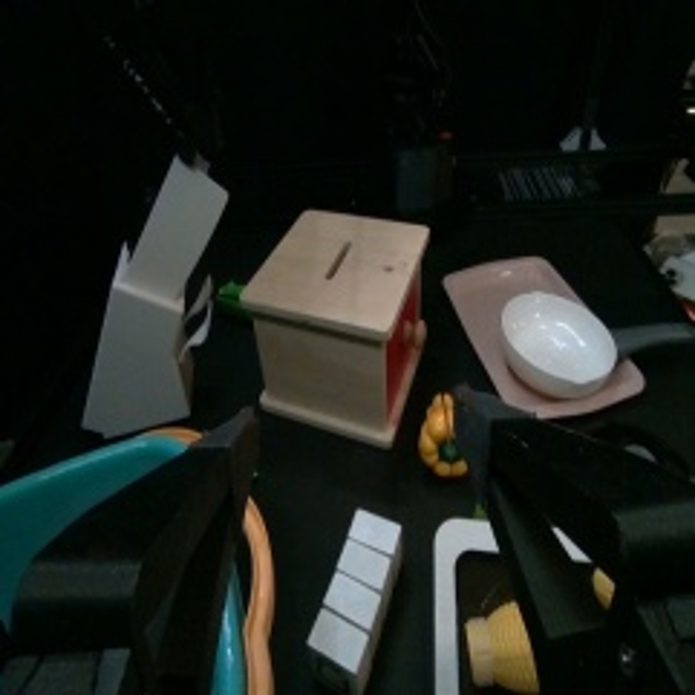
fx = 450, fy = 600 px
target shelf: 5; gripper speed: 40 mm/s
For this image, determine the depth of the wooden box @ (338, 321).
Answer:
0.352 meters
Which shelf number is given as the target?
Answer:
The target shelf is number 5.
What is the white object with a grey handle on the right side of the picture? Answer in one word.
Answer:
Pan
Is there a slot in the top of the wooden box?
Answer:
Yes, there is a slot.
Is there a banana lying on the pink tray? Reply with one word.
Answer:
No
